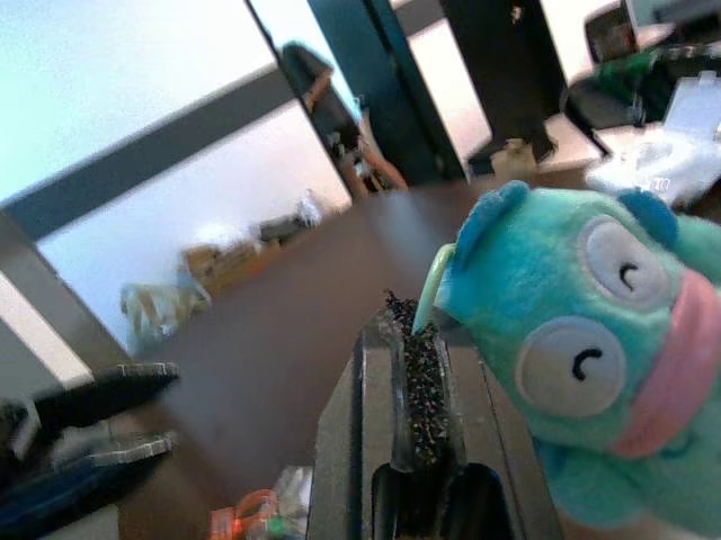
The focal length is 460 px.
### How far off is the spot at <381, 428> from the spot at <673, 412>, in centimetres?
7.4 cm.

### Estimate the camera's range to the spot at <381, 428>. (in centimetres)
7.2 cm.

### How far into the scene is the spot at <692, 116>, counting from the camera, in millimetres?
451 mm.

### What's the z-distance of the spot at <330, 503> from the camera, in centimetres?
6.3 cm.

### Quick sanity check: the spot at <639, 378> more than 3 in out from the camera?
Yes.

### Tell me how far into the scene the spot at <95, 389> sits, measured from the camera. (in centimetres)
24.2 cm.

